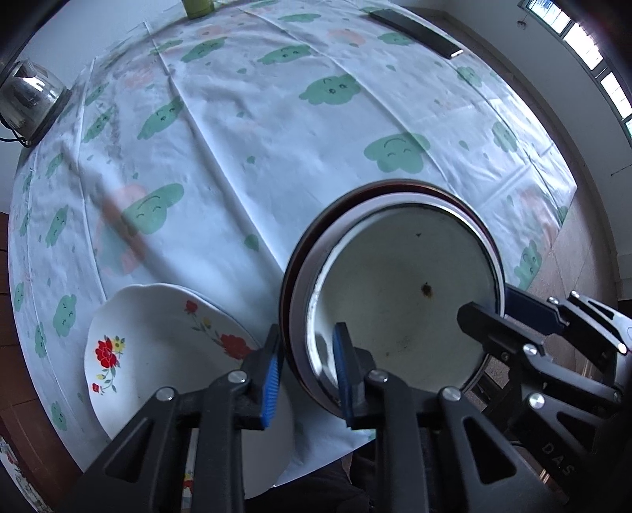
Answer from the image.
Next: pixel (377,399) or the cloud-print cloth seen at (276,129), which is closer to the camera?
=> Pixel (377,399)
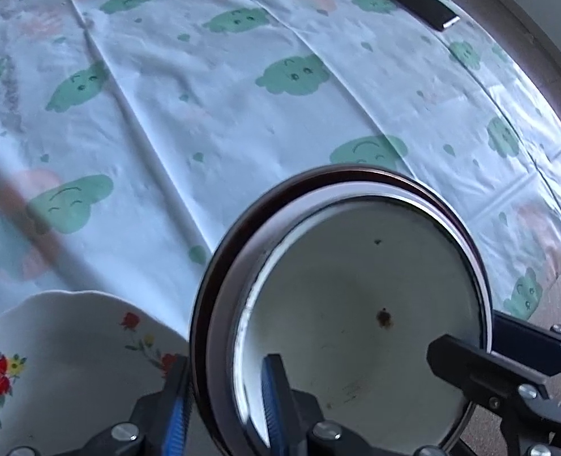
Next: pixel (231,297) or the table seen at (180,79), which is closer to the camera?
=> Pixel (231,297)
